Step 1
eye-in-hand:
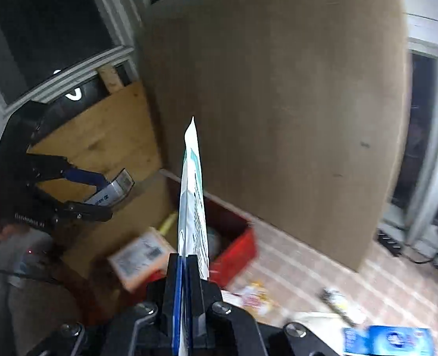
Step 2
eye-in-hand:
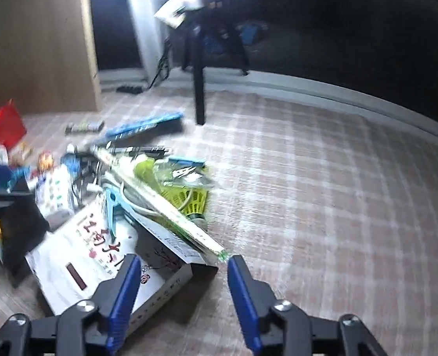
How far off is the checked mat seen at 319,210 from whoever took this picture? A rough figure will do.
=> around 26 centimetres
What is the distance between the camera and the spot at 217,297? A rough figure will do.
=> around 19 centimetres
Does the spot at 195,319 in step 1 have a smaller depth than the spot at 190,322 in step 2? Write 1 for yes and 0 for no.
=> 1
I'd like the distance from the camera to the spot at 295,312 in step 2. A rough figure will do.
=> around 7 centimetres
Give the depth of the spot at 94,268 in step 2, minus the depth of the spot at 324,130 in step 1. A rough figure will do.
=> -13 centimetres
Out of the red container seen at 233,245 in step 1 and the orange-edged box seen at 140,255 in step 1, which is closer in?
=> the red container
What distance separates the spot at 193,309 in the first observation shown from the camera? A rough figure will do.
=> around 8 centimetres
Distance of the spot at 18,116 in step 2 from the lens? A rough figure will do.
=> around 37 centimetres
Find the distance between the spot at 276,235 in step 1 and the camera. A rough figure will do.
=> around 44 centimetres
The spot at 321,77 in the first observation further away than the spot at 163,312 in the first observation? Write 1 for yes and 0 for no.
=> 1
